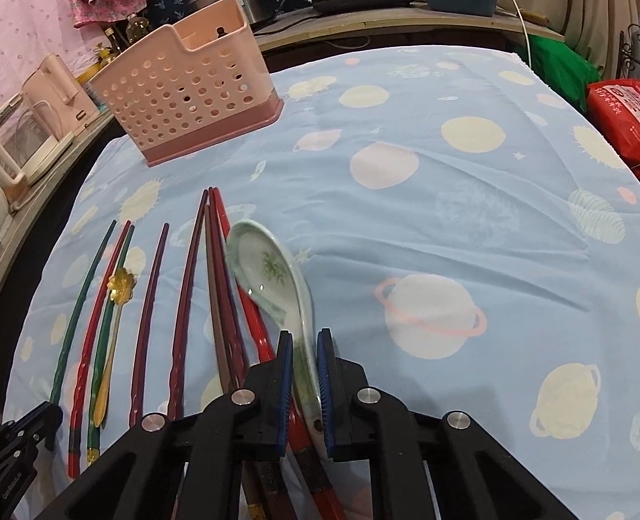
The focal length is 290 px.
Query: depth from camera for the spot at pixel [282, 345]
[1] 0.104 metres [2] 0.166 metres
Result: [1] 0.104 metres
Query: please estimate depth for the spot at pixel [465, 84]
[1] 0.240 metres [2] 0.350 metres
Result: [1] 0.240 metres
Query: Let me know the depth of the spot at pixel [151, 226].
[1] 0.227 metres [2] 0.435 metres [3] 0.833 metres
Result: [1] 0.227 metres
Query: The white spoon located at [271, 277] or the spot at pixel [410, 138]: which one is nearer the camera?
[1] the white spoon located at [271, 277] [2] the spot at pixel [410, 138]
Result: [1] the white spoon located at [271, 277]
